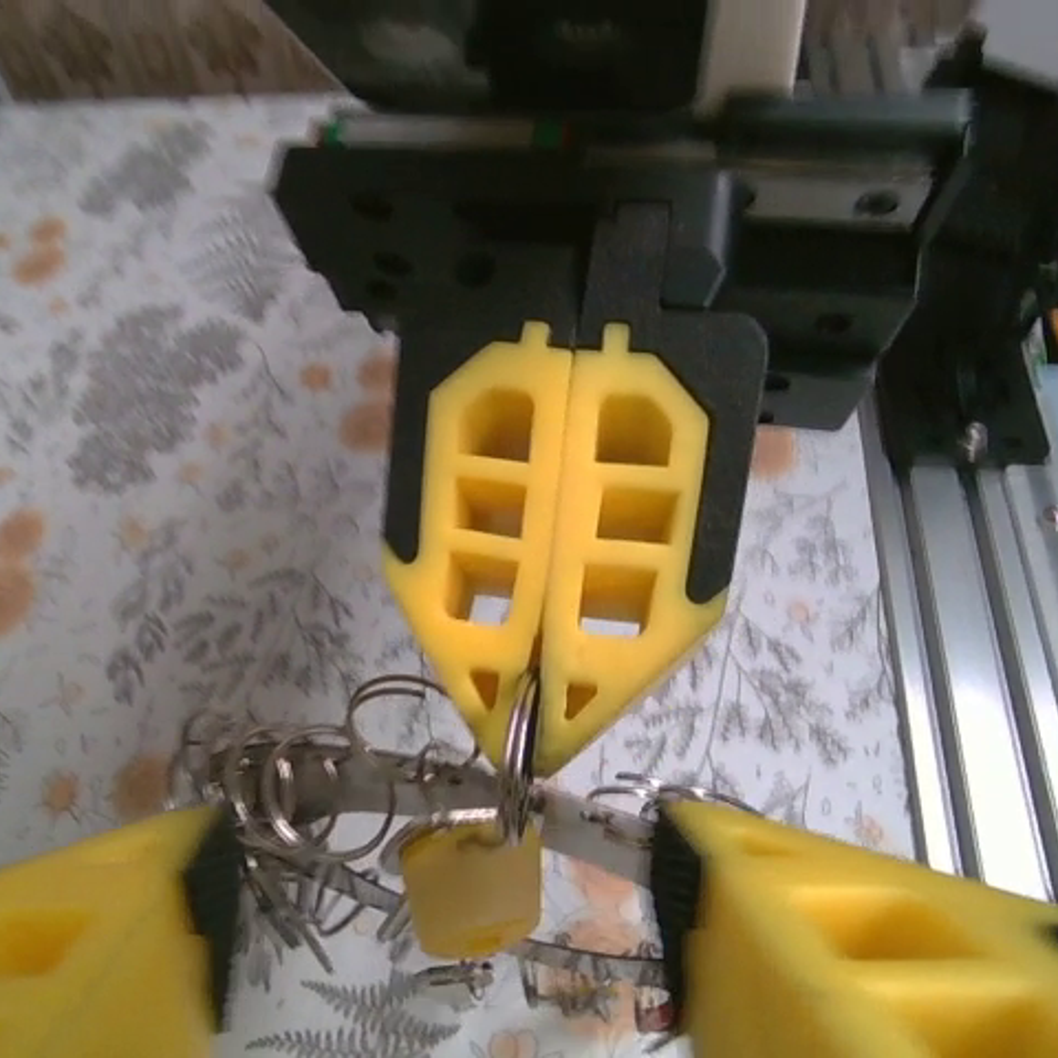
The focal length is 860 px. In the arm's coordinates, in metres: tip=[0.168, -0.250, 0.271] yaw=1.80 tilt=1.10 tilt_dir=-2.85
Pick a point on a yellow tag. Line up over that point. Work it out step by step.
Yellow tag: pixel (463, 891)
Going straight down, the gripper lands at: (484, 934)
Gap right in the picture: about -0.003 m
Gap up in the picture: about 0.005 m
Picture right, in the arm's axes = (cos(yaw), sin(yaw)) = (cos(1.80), sin(1.80)) = (-0.227, 0.974)
Picture up, in the arm's axes = (-sin(yaw), cos(yaw)) = (-0.974, -0.227)
Move = gap right * picture right + gap up * picture up = -0.003 * (-0.227, 0.974) + 0.005 * (-0.974, -0.227) = (-0.004, -0.004) m
New position = tip + move = (0.168, -0.250) + (-0.004, -0.004) = (0.164, -0.254) m
Length of the move = sqrt((-0.004)^2 + (-0.004)^2) = 0.006 m
Lined up already (within 0.02 m)? 0.006 < 0.02, so yes
